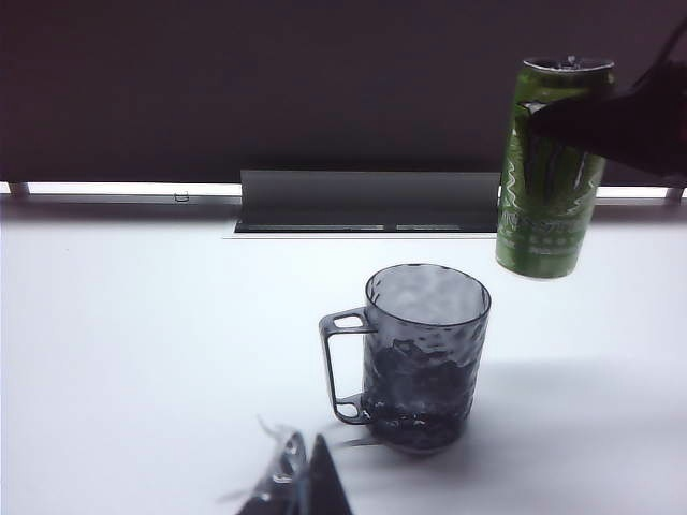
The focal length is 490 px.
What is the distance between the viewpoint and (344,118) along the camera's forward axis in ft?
2.19

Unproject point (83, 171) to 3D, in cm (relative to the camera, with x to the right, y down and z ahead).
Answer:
(-37.1, -12.1, 67.5)

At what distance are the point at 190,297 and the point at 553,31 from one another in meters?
0.56

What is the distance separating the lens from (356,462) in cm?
29.9

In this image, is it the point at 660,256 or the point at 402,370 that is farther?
the point at 660,256

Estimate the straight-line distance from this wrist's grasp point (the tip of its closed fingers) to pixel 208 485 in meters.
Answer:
0.22

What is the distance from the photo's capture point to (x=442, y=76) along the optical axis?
0.65 metres

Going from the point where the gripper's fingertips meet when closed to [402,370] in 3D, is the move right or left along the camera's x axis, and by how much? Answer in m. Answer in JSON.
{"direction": "right", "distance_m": 0.038}

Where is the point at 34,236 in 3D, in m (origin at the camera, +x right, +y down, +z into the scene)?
(-0.373, -0.026, 0.575)

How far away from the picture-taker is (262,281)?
49.8cm

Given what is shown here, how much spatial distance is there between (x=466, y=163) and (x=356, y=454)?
51.1 centimetres

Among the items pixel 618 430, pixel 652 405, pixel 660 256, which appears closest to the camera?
pixel 618 430

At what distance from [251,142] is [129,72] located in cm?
17.1

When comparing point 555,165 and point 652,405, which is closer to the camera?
point 555,165

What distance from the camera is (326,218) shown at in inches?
25.91

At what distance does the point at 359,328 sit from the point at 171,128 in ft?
1.62

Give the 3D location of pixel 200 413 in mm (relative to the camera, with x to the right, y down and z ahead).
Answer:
(-103, 105, 331)

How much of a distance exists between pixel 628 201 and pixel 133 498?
780mm

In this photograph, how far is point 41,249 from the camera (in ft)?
1.79

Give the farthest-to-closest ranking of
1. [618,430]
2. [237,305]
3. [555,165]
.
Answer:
[237,305] > [618,430] > [555,165]

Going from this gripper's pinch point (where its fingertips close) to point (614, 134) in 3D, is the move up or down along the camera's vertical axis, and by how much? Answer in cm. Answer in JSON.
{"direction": "up", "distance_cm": 10.8}

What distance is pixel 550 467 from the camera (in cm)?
30.2

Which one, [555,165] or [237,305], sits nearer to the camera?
[555,165]

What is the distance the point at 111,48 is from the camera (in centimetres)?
60.8

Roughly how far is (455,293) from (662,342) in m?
0.23

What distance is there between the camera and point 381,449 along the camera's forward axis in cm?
31.0

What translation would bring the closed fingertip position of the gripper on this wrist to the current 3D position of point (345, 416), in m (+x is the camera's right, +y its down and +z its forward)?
(0.004, 0.064, 0.220)
